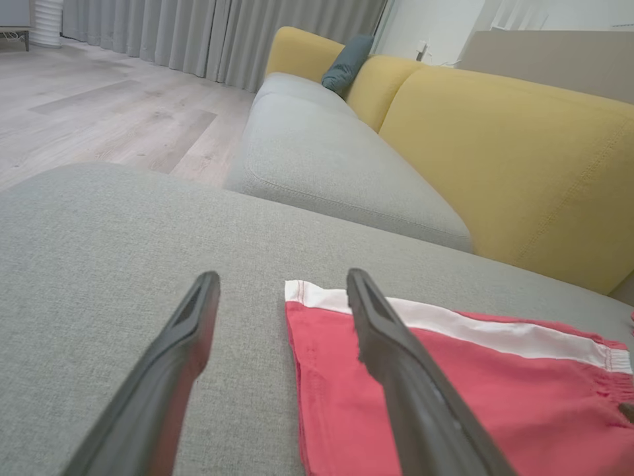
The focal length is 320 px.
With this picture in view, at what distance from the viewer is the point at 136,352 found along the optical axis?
0.191 m

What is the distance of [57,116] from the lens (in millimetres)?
1346

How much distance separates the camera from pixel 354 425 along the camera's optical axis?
0.629 feet

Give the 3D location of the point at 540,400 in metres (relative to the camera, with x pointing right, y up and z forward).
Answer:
(0.175, -0.127, 0.259)

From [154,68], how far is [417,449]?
3.759 m

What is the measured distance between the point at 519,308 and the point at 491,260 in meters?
0.155

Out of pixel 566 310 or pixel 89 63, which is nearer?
pixel 566 310

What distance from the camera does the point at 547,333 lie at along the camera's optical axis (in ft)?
0.979

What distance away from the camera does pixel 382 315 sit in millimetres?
87

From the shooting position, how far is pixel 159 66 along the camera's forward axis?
124.64 inches

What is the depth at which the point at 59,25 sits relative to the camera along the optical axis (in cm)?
244.0

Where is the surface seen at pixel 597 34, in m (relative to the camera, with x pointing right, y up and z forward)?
(0.827, 0.601, 1.012)

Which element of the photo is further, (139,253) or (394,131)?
(394,131)

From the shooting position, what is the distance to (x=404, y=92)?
4.904 ft

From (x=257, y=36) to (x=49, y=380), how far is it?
3.783 metres

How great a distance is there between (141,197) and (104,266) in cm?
13.6

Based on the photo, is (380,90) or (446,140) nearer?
(446,140)

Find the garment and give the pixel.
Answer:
[510,396]
